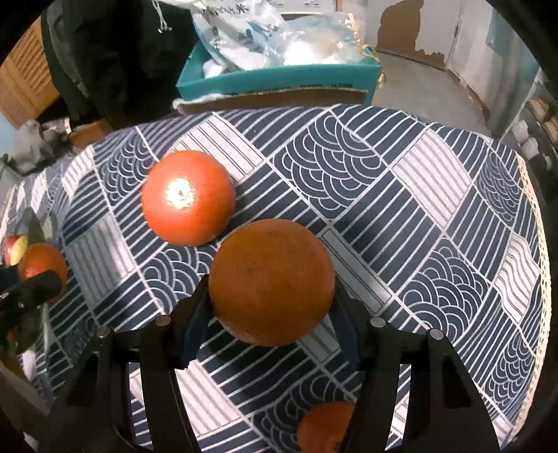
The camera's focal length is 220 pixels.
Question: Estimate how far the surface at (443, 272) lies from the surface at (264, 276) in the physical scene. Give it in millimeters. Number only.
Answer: 149

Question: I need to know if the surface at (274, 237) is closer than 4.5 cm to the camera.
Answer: No

